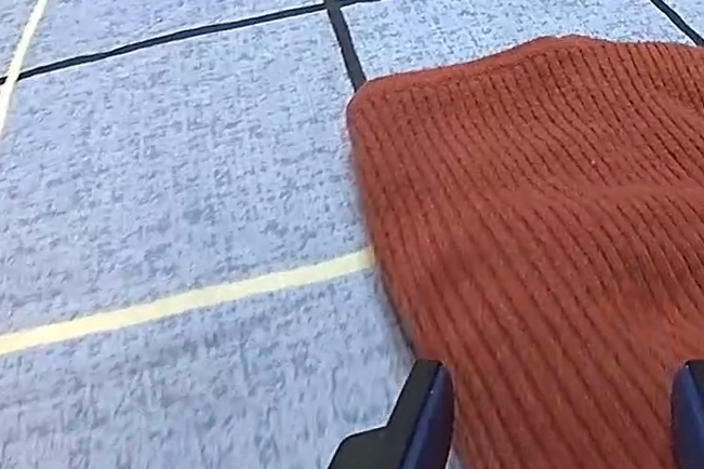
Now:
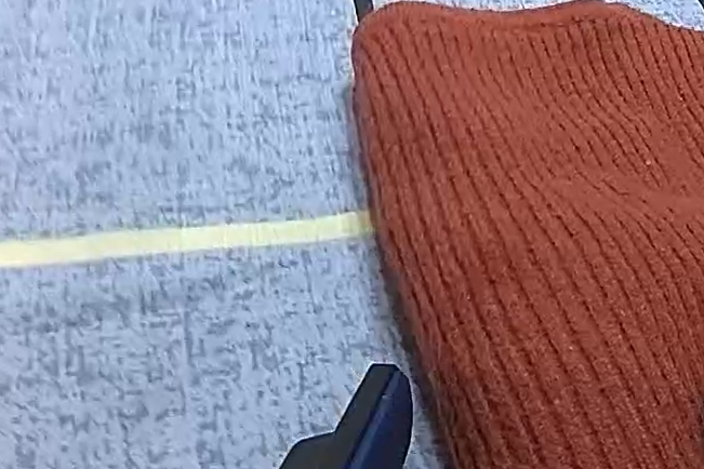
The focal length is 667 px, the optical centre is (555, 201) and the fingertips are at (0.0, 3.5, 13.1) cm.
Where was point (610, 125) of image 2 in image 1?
[561, 139]
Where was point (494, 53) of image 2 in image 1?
[461, 101]
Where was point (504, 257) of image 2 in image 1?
[467, 258]
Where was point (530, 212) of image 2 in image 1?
[487, 221]
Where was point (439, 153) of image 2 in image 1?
[416, 194]
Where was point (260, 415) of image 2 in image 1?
[302, 410]
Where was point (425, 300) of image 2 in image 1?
[415, 302]
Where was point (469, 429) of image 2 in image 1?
[461, 393]
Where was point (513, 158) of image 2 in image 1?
[476, 183]
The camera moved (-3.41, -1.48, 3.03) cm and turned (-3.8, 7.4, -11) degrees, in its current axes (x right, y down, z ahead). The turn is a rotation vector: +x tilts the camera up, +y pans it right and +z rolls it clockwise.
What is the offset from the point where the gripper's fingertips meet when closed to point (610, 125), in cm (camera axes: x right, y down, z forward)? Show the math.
In image 1: (561, 139)
Lens distortion: small
Corrected for the turn = (561, 139) rotated by (3.8, -7.4, 11) degrees = (491, 88)
Disparity in x = 491 − 610 = -119 px
Pixels from centre = 491 − 555 = -64 px
Depth = (focal length × move right − pixels from centre × move ahead) / disparity = (667 × (-3.41) − (-64) × 3.03) / (-119) = (-2274.47 − (-193.92)) / (-119) = -2080.55 / (-119) = 17.5 cm
Right of the camera = (x − centre x) × depth / focal length = (610 − 555) × 17.5 / 667 = 1.4 cm
Down from the camera = (y − centre y) × depth / focal length = (125 − 201) × 17.5 / 667 = -2.0 cm
From the fingertips = (right, down, depth) − fingertips = (1.4, -2.0, 17.5) − (0.0, 3.5, 13.1) = (1.4, -5.5, 4.4) cm
Would closing now pinch that exact spot? no
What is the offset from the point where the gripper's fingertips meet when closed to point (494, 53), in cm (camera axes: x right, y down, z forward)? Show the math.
In image 1: (461, 101)
Lens distortion: small
Corrected for the turn = (461, 101) rotated by (3.8, -7.4, 11) degrees = (396, 27)
Disparity in x = 396 − 494 = -98 px
Pixels from centre = 396 − 555 = -159 px
Depth = (focal length × move right − pixels from centre × move ahead) / disparity = (667 × (-3.41) − (-159) × 3.03) / (-98) = (-2274.47 − (-481.77)) / (-98) = -1792.7 / (-98) = 18.3 cm
Right of the camera = (x − centre x) × depth / focal length = (494 − 555) × 18.3 / 667 = -1.7 cm
Down from the camera = (y − centre y) × depth / focal length = (53 − 201) × 18.3 / 667 = -4.1 cm
From the fingertips = (right, down, depth) − fingertips = (-1.7, -4.1, 18.3) − (0.0, 3.5, 13.1) = (-1.7, -7.6, 5.2) cm
Would closing now pinch that exact spot? no
